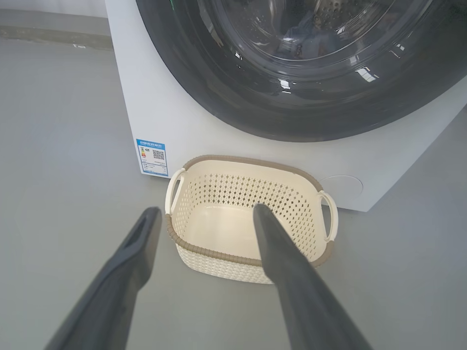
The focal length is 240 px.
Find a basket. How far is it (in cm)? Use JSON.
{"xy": [225, 183], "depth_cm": 53.2}
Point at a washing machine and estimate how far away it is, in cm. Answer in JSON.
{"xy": [321, 86], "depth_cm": 35.8}
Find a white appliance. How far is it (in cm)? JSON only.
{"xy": [357, 164], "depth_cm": 46.3}
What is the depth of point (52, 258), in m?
0.448
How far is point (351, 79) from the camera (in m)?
0.344
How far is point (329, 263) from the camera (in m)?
0.482
